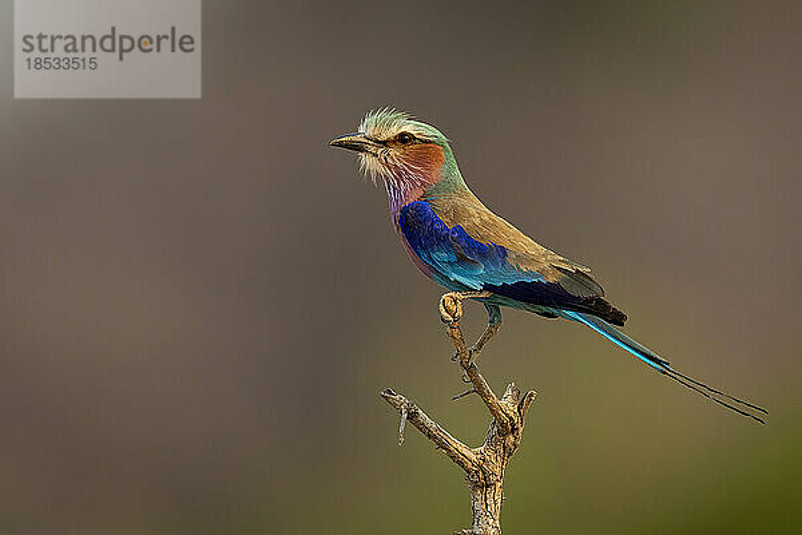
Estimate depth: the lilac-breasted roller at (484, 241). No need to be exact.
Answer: 98 cm
